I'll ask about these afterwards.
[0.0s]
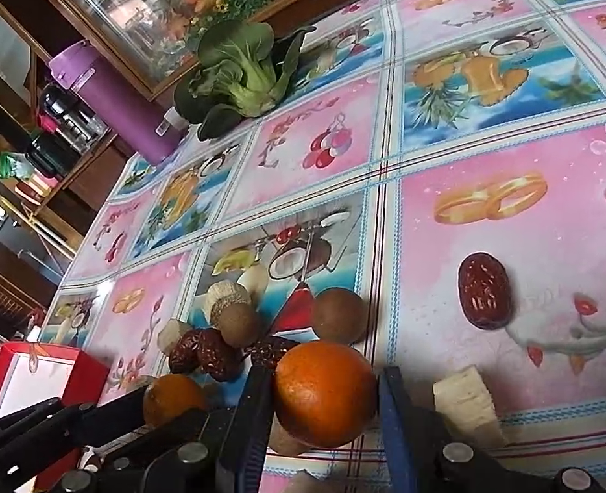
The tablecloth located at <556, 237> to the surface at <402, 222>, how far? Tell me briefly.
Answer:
roughly 0.074 m
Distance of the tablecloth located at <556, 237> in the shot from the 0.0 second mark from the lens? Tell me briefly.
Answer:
It's roughly 0.132 m from the lens.
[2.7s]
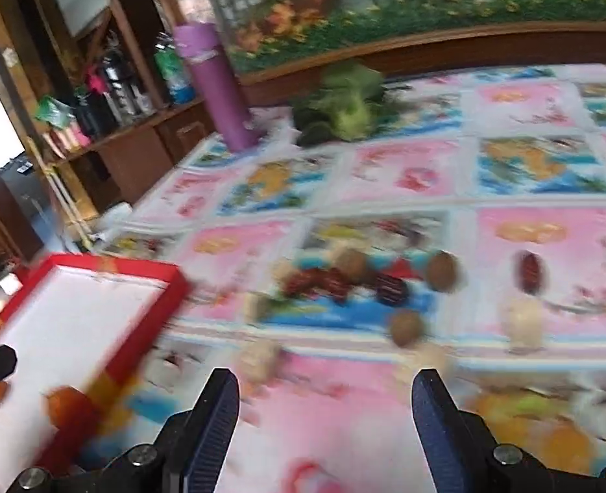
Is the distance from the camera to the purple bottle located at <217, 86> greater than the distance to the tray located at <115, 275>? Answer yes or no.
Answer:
Yes
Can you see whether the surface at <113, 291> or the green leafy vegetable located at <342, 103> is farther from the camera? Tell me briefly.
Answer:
The green leafy vegetable located at <342, 103> sits farther back.
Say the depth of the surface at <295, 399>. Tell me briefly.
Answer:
Roughly 0.212 m.
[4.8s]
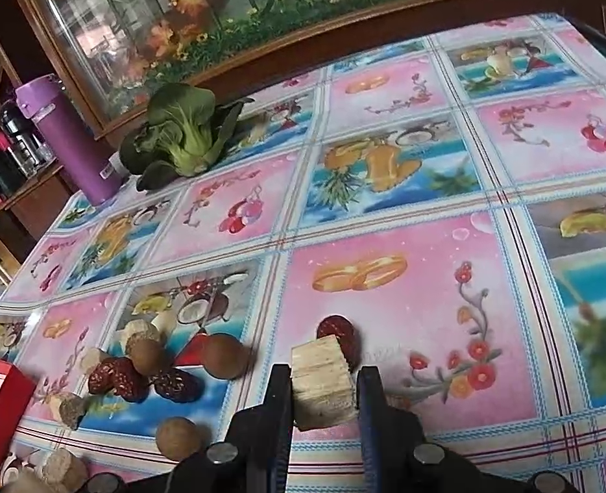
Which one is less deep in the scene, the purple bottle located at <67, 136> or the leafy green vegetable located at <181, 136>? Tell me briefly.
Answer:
Pretty sure it's the leafy green vegetable.
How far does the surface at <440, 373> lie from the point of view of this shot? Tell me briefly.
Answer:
Maybe 0.152 m.
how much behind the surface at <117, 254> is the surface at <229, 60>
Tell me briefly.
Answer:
0.811 m more distance.
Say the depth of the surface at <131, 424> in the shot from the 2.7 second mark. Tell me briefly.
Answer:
Roughly 0.234 m from the viewpoint.
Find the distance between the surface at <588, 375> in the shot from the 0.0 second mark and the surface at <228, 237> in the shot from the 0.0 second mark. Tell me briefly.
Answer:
About 0.229 m apart.
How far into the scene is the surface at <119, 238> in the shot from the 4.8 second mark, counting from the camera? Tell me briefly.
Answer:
Somewhere near 0.401 m.
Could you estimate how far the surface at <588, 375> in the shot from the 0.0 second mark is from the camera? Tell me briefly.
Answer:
Maybe 0.097 m.
